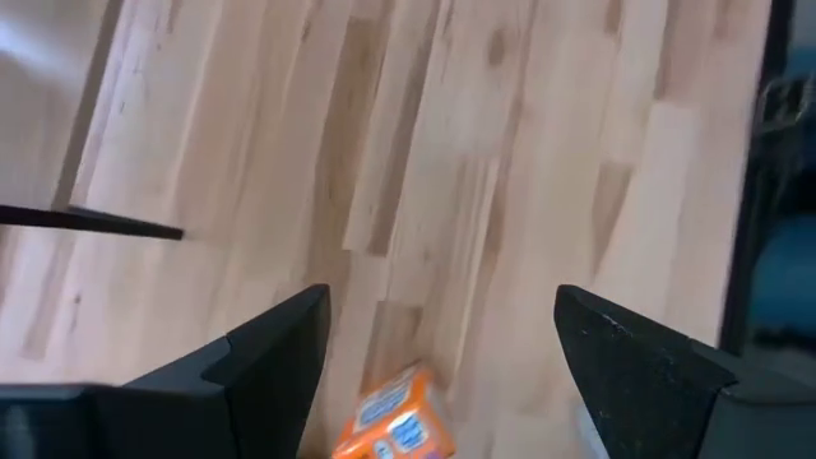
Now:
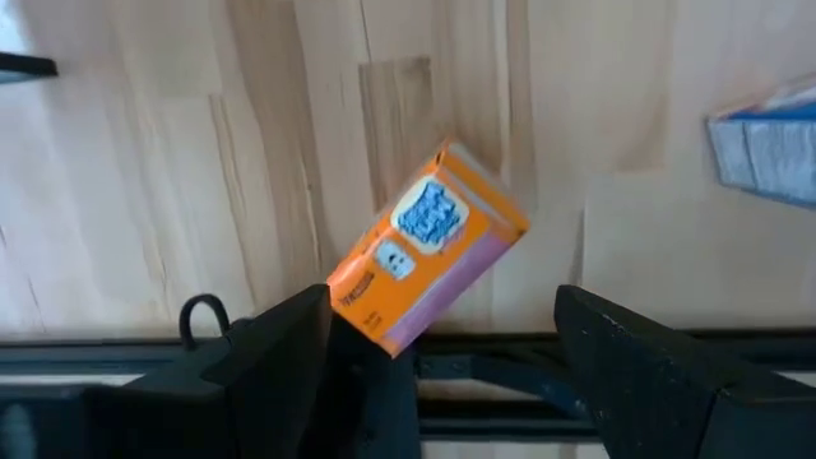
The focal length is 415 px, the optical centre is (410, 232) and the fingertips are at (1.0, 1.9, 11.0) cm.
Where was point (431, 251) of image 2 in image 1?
[403, 452]
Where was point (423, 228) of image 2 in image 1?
[402, 438]
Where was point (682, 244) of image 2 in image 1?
out of view
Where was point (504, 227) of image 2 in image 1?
[443, 449]
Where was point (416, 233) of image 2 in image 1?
[398, 440]
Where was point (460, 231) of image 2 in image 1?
[420, 446]
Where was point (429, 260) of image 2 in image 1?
[400, 456]
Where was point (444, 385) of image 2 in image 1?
out of view
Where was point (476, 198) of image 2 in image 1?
[433, 430]
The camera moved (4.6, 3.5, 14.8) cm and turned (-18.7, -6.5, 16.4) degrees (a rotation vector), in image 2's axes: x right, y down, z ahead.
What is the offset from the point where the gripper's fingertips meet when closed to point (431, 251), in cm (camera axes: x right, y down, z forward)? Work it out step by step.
Match in image 1: (403, 452)
Lens distortion: small
Corrected for the turn = (403, 452) rotated by (18.7, 6.5, -16.4) degrees = (487, 290)
Disparity in x = 487 − 431 = 56 px
Pixels from centre = 487 − 410 = 77 px
Depth = (focal length × move right − pixels from centre × move ahead) ÷ disparity = (415 × 4.6 − 77 × 14.8) ÷ 56 = (1909 − 1139.6) ÷ 56 = 769.4 ÷ 56 = 13.7 cm
Right of the camera = (x − centre x) × depth ÷ focal length = (431 − 410) × 13.7 ÷ 415 = 0.7 cm
Down from the camera = (y − centre y) × depth ÷ focal length = (251 − 232) × 13.7 ÷ 415 = 0.6 cm
Offset = (right, down, depth) − fingertips = (0.7, 0.6, 13.7) − (1.0, 1.9, 11.0) = (-0.3, -1.3, 2.7) cm
Would the fingertips close on that exact spot? no
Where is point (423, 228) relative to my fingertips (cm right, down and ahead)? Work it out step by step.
Match in image 1: (402, 438)
Lens distortion: small
Corrected for the turn = (402, 438) rotated by (18.7, 6.5, -16.4) degrees = (483, 279)
Disparity in x = 483 − 423 = 60 px
Pixels from centre = 483 − 410 = 73 px
Depth = (focal length × move right − pixels from centre × move ahead) ÷ disparity = (415 × 4.6 − 73 × 14.8) ÷ 60 = (1909 − 1080.4) ÷ 60 = 828.6 ÷ 60 = 13.8 cm
Right of the camera = (x − centre x) × depth ÷ focal length = (423 − 410) × 13.8 ÷ 415 = 0.4 cm
Down from the camera = (y − centre y) × depth ÷ focal length = (228 − 232) × 13.8 ÷ 415 = -0.1 cm
Offset = (right, down, depth) − fingertips = (0.4, -0.1, 13.8) − (1.0, 1.9, 11.0) = (-0.6, -2.0, 2.8) cm
Would the fingertips close on that exact spot? no
